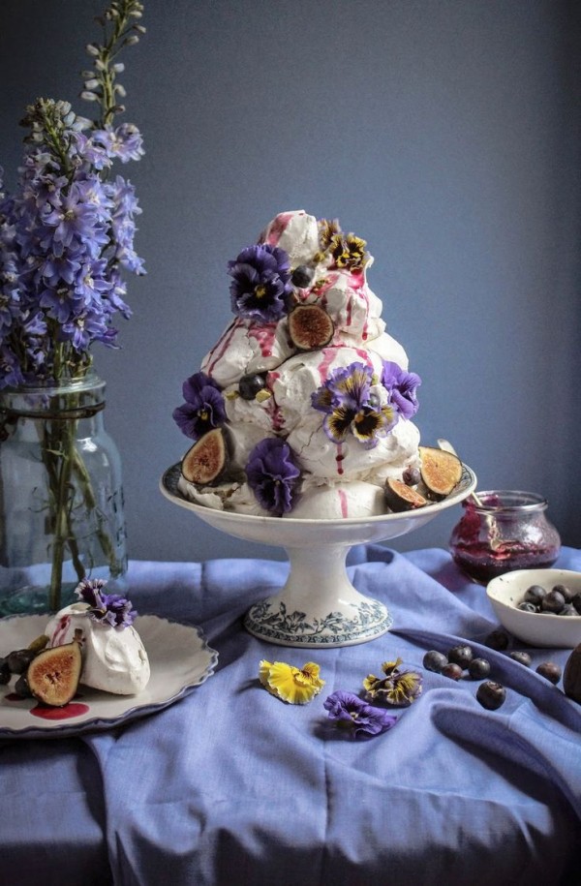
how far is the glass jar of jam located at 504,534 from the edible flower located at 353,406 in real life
roughly 0.243 meters
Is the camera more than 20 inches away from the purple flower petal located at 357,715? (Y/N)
Y
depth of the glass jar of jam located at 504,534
roughly 1.290 meters
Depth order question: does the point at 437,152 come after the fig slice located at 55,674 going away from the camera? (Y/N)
Y
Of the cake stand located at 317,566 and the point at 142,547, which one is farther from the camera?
the point at 142,547
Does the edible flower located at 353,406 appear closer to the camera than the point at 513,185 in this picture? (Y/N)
Y
